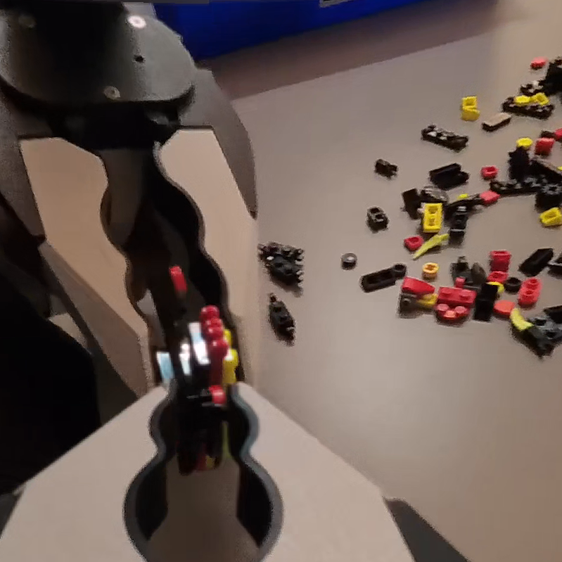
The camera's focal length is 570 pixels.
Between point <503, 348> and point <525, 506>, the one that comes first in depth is point <525, 506>.
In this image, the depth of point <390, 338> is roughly 27.9 cm.
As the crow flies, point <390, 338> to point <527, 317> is 6.1 cm.
